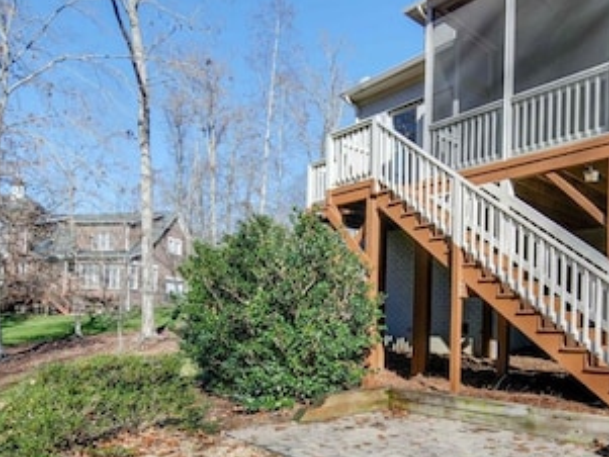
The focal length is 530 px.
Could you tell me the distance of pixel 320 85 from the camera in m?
26.5

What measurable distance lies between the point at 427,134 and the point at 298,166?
60.4 feet

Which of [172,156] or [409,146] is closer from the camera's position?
[409,146]

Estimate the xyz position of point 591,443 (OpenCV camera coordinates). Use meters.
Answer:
(2.90, 2.16, 4.64)

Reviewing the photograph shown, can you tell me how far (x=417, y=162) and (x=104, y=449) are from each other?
5483mm

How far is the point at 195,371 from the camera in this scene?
26.4 ft

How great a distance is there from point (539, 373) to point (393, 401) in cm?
259

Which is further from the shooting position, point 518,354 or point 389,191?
point 518,354

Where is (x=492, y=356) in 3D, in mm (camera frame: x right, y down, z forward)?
(3974, 2690, 10270)

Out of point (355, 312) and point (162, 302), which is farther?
point (162, 302)

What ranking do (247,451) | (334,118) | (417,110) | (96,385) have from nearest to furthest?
1. (247,451)
2. (96,385)
3. (417,110)
4. (334,118)

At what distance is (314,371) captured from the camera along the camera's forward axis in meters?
6.64

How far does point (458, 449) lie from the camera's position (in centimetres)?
476

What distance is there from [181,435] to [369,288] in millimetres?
3188

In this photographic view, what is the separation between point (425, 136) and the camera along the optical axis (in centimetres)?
947

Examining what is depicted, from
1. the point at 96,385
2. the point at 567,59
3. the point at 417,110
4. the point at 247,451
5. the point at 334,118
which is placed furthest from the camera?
the point at 334,118

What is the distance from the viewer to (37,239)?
14.2m

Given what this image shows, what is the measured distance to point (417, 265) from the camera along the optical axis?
8.72 metres

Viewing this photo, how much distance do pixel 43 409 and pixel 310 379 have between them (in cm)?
287

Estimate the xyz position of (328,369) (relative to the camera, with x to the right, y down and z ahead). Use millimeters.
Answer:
(350, 1843, 6646)

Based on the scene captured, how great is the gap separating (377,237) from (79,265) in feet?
35.7

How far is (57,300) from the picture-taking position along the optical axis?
14.7 m

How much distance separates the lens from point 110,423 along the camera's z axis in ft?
17.8
